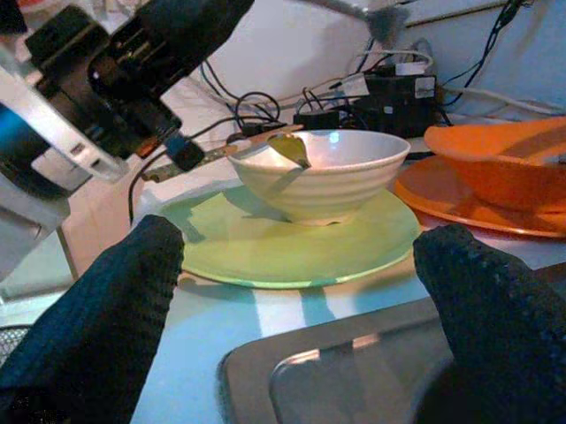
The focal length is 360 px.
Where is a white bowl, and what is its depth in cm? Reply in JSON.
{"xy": [320, 185], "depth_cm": 26.2}
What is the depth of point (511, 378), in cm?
6.6
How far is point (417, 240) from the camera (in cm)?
10.3
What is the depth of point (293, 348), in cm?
18.5
